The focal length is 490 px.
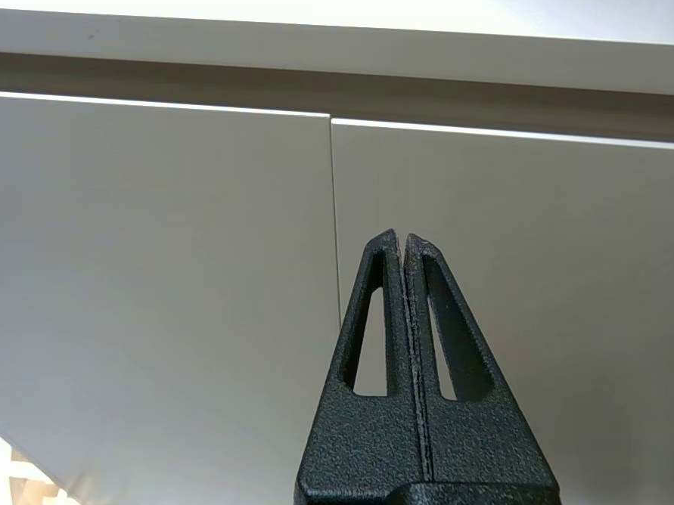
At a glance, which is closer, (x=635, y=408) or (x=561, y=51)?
(x=561, y=51)

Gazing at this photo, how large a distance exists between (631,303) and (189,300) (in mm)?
327

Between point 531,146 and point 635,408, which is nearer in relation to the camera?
point 531,146

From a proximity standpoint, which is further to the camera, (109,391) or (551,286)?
(109,391)

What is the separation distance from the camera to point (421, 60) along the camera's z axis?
252 mm

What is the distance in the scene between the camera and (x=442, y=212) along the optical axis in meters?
0.296

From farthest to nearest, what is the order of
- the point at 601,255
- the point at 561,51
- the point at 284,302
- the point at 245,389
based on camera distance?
1. the point at 245,389
2. the point at 284,302
3. the point at 601,255
4. the point at 561,51

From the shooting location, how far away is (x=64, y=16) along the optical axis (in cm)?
27.0

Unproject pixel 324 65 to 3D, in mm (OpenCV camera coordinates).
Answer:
(-6, -98, 261)

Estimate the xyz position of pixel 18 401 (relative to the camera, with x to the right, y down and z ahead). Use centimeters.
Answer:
(-37.2, 17.5, 58.7)

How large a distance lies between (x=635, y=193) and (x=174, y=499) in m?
0.765

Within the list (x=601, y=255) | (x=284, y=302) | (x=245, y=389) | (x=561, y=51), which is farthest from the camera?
(x=245, y=389)

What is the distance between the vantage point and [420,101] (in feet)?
0.873

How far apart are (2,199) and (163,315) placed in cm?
14.2

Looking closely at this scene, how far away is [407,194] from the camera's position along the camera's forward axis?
0.291 meters

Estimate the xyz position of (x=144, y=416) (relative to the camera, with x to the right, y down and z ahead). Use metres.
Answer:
(-0.218, 0.187, 0.564)

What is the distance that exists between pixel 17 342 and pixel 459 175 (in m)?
0.452

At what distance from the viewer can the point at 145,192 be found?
0.326m

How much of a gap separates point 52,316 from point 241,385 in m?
0.179

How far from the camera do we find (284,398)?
1.592ft

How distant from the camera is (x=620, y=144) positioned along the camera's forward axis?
0.252 meters

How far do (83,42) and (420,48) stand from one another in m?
0.183

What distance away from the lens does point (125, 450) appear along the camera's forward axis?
64.6 centimetres
